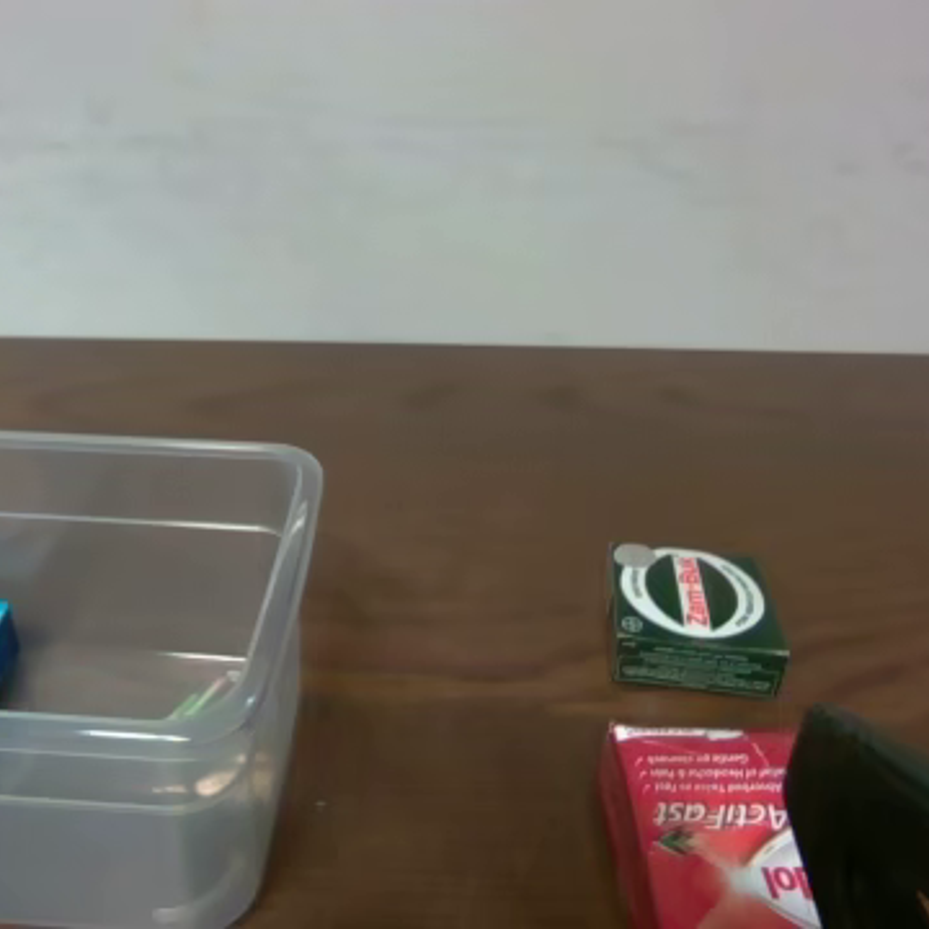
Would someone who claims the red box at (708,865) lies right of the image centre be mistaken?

no

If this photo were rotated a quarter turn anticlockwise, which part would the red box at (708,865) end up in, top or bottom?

top

